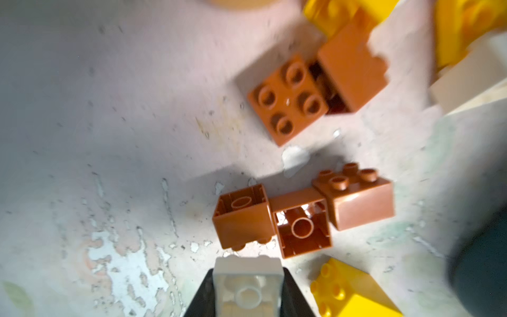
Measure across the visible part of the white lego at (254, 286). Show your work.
Actual size ≈ 3.1 cm
Edges: (214, 286), (281, 286)
Apparent size = 281 − 214 = 67 px
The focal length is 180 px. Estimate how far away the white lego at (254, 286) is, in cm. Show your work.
Depth = focal length × actual size / apparent size = 180 × 3.1 / 67 = 8.3 cm
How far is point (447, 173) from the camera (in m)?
0.123
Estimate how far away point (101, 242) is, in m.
0.130
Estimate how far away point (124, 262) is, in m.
0.135
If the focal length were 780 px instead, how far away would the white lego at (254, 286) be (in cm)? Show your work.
Depth = focal length × actual size / apparent size = 780 × 3.1 / 67 = 36.1 cm
